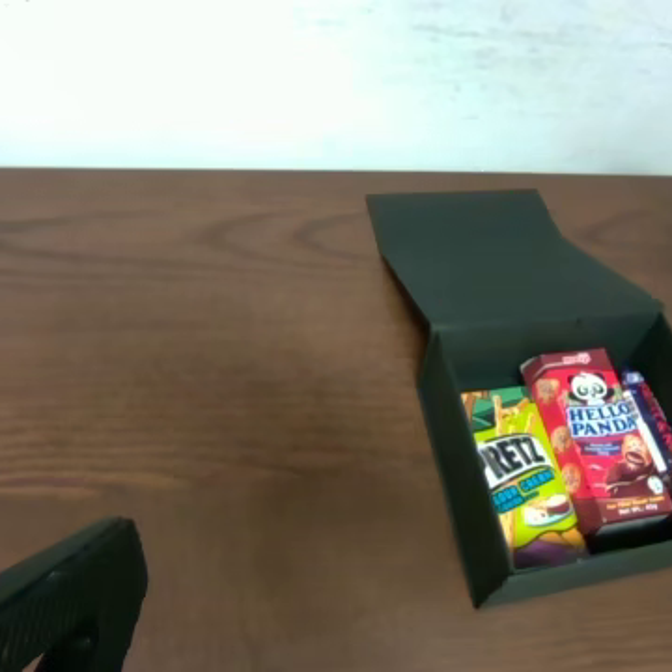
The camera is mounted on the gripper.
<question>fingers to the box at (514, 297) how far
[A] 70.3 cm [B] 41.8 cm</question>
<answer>B</answer>
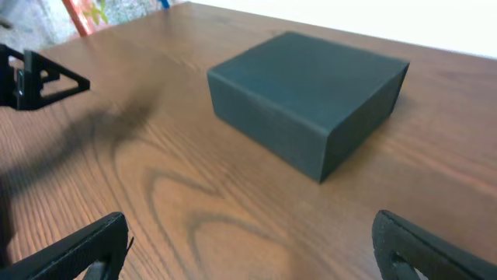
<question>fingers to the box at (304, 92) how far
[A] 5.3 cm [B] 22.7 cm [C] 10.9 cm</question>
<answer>B</answer>
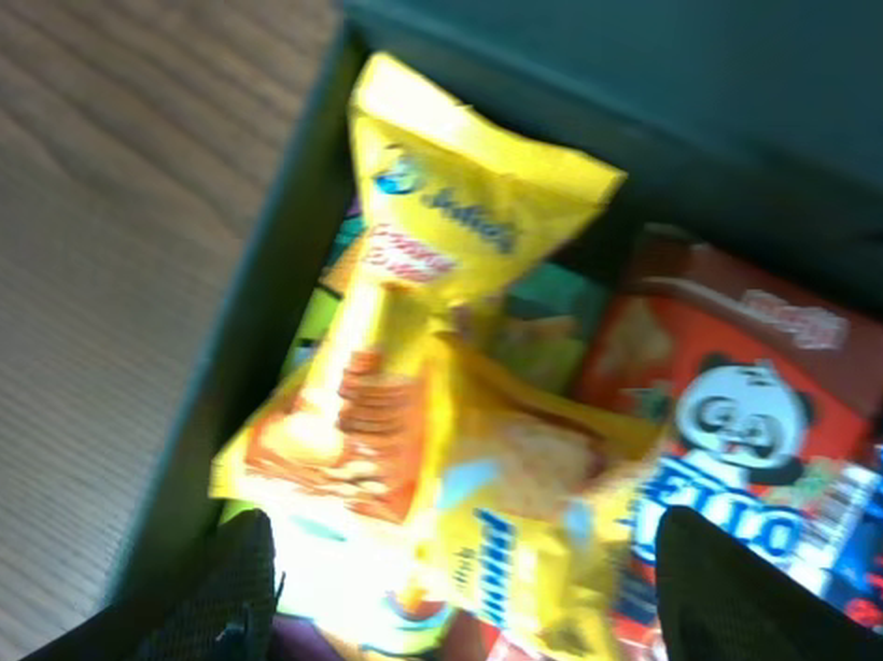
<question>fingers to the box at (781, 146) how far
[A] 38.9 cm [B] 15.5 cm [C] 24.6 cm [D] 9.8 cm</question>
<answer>D</answer>
